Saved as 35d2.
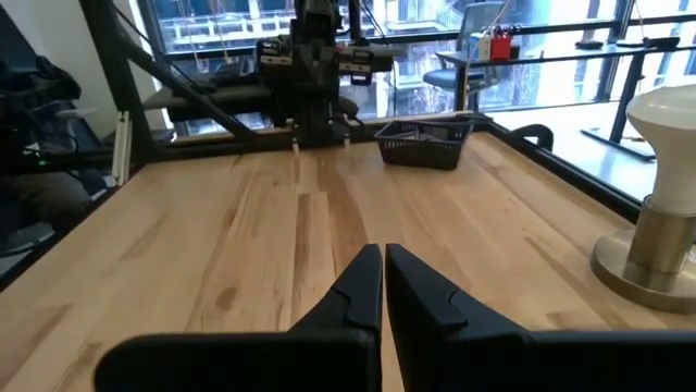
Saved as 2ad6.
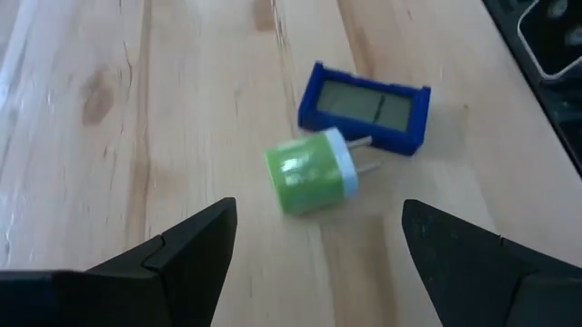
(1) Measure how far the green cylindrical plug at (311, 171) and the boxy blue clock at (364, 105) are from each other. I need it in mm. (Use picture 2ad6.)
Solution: 53 mm.
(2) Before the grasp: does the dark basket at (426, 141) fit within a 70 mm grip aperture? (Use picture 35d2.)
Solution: No.
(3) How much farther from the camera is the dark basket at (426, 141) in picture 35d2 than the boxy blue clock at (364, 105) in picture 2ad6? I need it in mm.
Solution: 438 mm.
